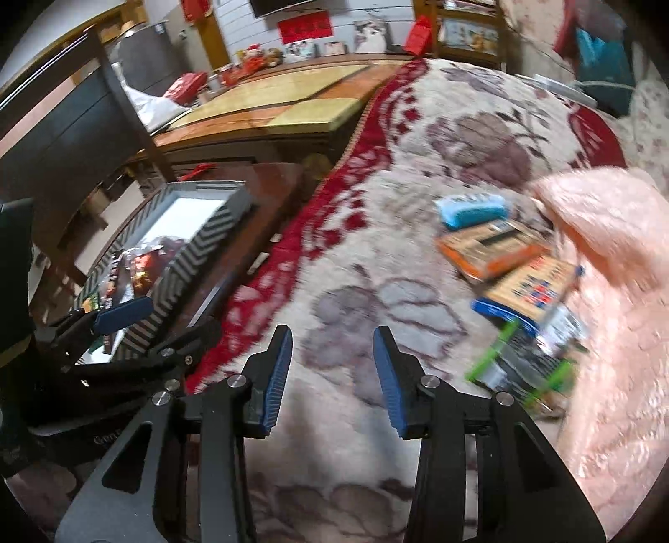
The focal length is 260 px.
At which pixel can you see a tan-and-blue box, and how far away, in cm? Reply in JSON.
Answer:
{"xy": [531, 287], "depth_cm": 17.4}

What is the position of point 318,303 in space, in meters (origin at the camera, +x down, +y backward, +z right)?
(0.027, -0.233, -0.012)

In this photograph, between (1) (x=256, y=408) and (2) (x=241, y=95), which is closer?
(1) (x=256, y=408)

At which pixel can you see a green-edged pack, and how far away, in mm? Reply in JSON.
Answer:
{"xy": [522, 363], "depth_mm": 131}

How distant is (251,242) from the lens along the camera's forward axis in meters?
0.288

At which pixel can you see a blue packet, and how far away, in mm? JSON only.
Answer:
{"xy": [470, 211], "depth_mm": 242}

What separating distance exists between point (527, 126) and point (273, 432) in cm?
50.2

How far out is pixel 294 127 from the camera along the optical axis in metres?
0.479

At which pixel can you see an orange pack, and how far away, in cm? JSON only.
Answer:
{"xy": [489, 248], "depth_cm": 20.5}

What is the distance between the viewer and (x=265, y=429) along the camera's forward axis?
6.4cm

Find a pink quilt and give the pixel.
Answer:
[618, 250]

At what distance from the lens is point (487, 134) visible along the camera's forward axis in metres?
0.291

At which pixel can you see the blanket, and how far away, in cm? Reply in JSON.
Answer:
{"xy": [439, 138], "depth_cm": 33.1}

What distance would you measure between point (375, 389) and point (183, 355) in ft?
0.428

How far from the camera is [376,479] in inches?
5.46

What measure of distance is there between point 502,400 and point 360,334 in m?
0.145

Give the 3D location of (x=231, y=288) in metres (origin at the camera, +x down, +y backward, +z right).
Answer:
(0.017, -0.267, -0.110)

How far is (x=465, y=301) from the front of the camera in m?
0.208

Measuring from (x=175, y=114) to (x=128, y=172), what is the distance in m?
0.477

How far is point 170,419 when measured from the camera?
57 millimetres

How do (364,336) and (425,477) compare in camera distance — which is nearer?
(425,477)

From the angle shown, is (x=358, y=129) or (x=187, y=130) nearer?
(x=358, y=129)

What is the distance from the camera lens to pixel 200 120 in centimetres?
76.0
